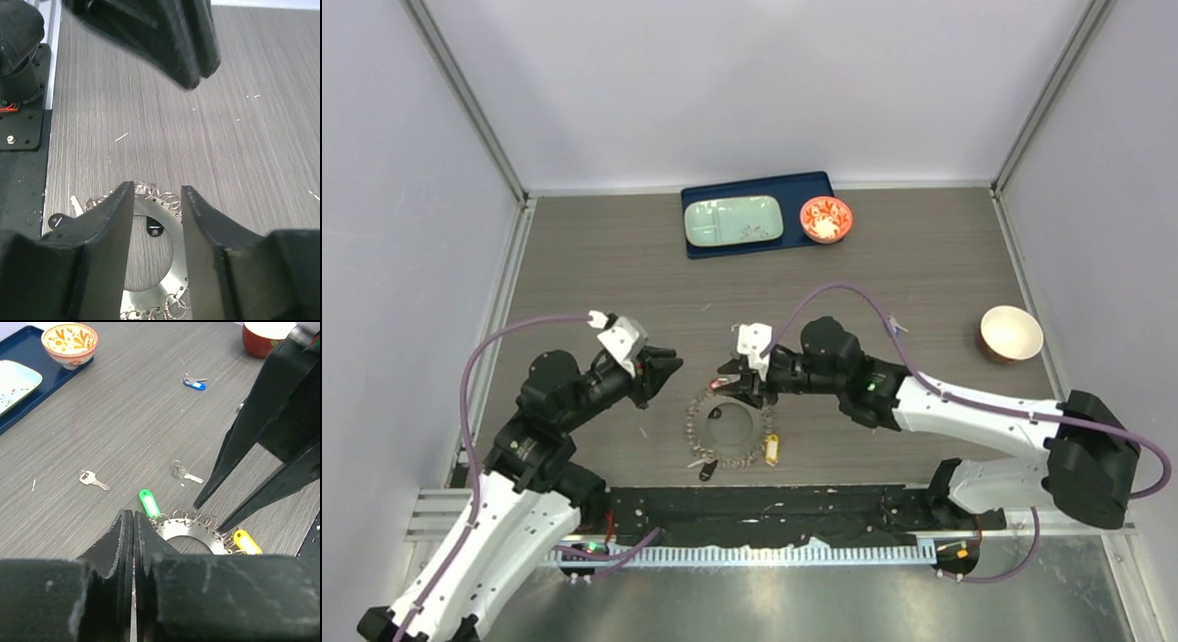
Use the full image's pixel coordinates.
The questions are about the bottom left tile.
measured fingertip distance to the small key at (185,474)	11.6 in.
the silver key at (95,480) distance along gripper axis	7.6 in.
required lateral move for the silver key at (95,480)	Left.
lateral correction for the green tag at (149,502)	Right by 0.8 in.
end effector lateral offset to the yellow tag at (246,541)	Right by 6.0 in.
